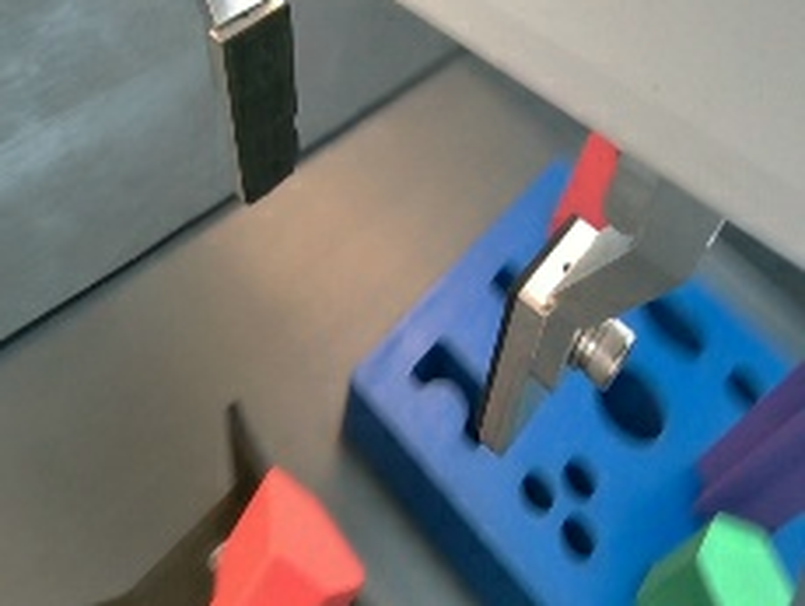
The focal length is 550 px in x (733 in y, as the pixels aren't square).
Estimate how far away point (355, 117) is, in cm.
48.1
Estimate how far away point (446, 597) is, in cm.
31.6
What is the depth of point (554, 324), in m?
0.107
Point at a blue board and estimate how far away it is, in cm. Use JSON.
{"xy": [558, 537], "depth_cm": 28.5}
